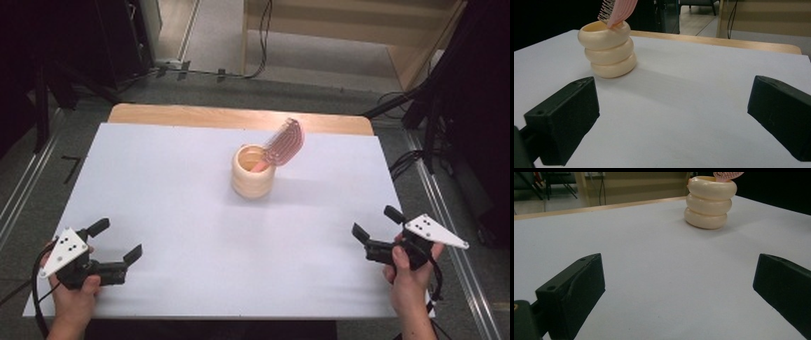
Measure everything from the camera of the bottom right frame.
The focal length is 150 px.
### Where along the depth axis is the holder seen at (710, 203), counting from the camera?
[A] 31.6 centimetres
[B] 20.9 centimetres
[A]

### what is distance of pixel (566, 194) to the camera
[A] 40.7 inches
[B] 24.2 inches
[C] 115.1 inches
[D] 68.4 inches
[C]

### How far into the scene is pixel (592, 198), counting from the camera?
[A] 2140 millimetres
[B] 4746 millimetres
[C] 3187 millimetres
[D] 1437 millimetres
[D]

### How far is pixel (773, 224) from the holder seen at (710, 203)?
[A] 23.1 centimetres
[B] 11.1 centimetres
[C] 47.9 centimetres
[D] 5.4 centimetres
[A]

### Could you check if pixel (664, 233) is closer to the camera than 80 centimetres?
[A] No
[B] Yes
[B]

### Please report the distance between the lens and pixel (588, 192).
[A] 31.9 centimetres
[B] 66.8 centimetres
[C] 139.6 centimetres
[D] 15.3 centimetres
[C]

